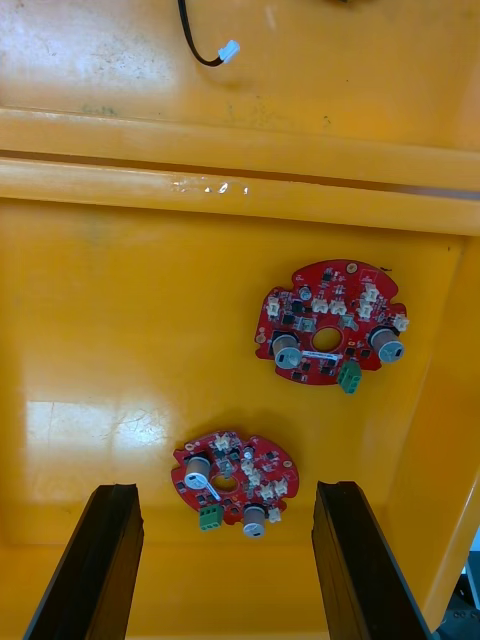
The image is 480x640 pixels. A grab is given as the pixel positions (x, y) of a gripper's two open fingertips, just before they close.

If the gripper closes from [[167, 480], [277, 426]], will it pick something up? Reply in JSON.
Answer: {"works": true}

